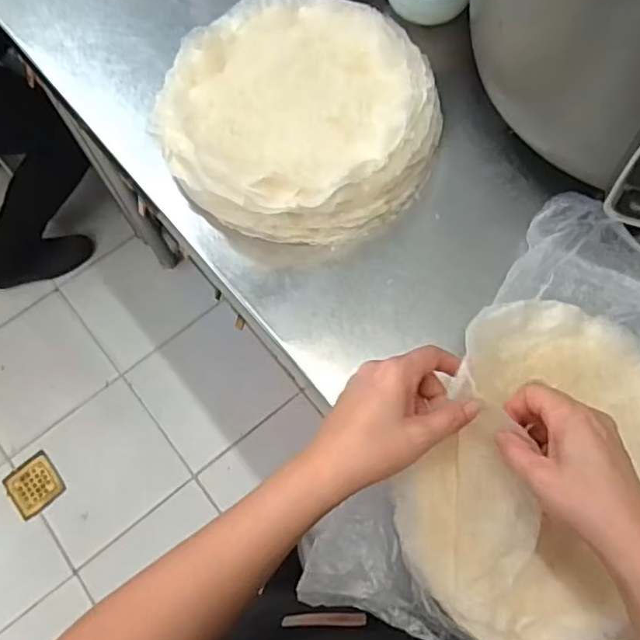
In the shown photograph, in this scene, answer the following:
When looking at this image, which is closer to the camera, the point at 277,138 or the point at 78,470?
the point at 277,138

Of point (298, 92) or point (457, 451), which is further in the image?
point (298, 92)

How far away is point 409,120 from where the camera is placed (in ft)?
1.753

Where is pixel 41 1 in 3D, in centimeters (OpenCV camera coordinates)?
(-31.7, -36.3, 67.1)

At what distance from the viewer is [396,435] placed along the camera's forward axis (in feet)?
1.234

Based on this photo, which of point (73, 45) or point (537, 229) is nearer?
point (537, 229)

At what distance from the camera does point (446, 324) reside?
511 millimetres

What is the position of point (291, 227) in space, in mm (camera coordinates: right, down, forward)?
(-26, -84, 537)

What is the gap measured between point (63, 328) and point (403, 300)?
44.93 inches

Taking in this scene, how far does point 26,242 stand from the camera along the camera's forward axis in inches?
55.70

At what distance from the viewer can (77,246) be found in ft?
4.935

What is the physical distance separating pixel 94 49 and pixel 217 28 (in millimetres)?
155

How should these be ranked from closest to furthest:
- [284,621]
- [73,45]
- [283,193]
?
1. [284,621]
2. [283,193]
3. [73,45]

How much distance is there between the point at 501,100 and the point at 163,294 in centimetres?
103.2

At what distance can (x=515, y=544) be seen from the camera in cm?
40.9

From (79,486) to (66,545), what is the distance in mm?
121

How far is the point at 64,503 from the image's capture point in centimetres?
128.1

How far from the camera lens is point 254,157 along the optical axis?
1.757 ft

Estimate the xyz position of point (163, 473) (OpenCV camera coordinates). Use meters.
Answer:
(-0.349, 0.342, 1.330)

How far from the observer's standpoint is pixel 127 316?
4.636 ft

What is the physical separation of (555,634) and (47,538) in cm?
115.1

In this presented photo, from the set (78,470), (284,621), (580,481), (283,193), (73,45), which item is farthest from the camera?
(78,470)

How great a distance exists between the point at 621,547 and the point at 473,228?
0.303 meters
